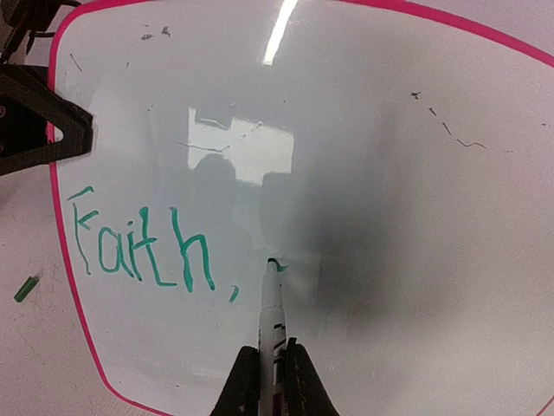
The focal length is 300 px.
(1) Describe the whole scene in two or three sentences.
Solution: A black gripper holds a white marker with its tip against a whiteboard edged in pink. The word "Faith" followed by a comma is written on the board in green, and there are a few stray dark marks elsewhere. A small green object lies on the pale surface to the left of the board.
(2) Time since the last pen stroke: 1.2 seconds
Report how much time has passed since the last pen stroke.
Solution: 1.2 seconds have passed since the last pen stroke.
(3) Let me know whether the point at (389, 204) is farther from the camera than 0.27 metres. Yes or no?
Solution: No
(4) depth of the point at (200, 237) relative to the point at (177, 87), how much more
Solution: 0.022 metres.
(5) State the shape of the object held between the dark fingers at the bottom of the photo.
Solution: It is long and thin, narrowing to a tip at the top.
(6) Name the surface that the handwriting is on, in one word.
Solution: Whiteboard
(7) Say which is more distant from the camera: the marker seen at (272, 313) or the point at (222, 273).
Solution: I'd go with the point at (222, 273).
